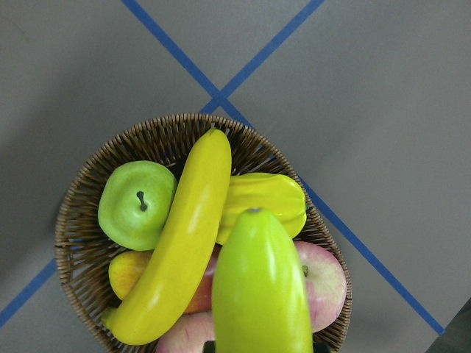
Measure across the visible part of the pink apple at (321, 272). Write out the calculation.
True size: about 6.7 cm
Edge pixels: (316, 245), (332, 321)
Apparent size = sqrt((332 - 316)^2 + (321 - 245)^2) = 78 px
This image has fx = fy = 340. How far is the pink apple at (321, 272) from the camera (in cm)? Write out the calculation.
Depth = focal length * true size / apparent size = 340 * 6.7 / 78 = 29.2 cm
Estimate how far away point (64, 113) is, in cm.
31.6
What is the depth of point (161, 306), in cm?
24.0
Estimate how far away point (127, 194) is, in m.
0.255
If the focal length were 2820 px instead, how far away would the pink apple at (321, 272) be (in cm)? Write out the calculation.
Depth = focal length * true size / apparent size = 2820 * 6.7 / 78 = 242.2 cm
